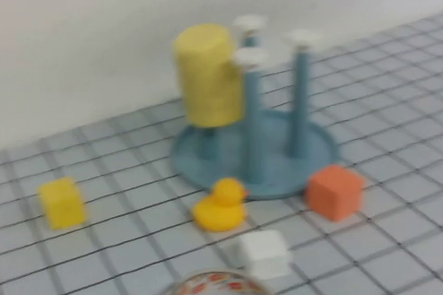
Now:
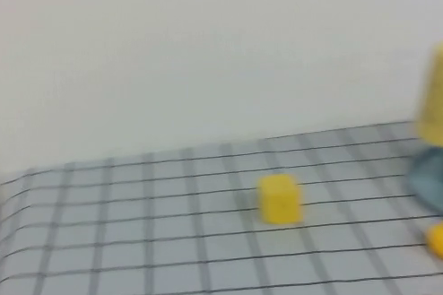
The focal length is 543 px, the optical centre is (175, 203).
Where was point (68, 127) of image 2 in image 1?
out of view
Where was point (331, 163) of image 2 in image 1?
[106, 155]
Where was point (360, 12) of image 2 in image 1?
[104, 7]
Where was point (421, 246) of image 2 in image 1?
[189, 222]
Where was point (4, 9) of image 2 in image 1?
out of view
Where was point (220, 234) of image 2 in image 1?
[10, 251]
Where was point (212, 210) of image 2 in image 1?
out of view
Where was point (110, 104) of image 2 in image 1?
out of view
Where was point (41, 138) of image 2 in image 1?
out of view
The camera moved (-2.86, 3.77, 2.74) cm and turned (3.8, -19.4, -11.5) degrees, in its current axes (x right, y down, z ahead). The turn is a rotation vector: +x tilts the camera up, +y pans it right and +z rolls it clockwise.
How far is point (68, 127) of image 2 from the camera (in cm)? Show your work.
Same point in image 1: out of view, so can't triangulate
Estimated depth ≈ 66.8 cm
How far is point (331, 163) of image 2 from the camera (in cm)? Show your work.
Same point in image 1: (106, 155)
Lens distortion: small
With the camera's turn undone = (106, 155) rotated by (-3.8, 19.4, 11.5) degrees = (298, 197)
Shift in y = 197 − 163 = 34 px
Pixels from centre = 197 − 203 = -6 px
Depth = (focal length × move down − pixels from centre × move ahead) ÷ shift = (543 × 3.77 − (-6) × 2.74) ÷ 34 = (2047.11 − (-16.44)) ÷ 34 = 2063.55 ÷ 34 = 60.7 cm
